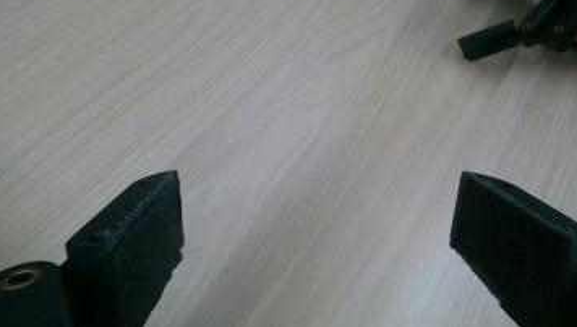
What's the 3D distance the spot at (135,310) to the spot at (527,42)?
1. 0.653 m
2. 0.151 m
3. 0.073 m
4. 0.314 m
4
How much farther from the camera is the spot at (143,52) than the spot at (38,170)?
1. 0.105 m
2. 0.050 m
2
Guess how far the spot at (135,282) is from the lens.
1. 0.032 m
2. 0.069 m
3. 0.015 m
2
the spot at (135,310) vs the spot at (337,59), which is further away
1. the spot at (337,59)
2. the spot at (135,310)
1
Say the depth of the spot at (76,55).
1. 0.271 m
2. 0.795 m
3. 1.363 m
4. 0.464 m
1
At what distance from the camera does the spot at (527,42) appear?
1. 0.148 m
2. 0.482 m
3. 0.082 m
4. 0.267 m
4
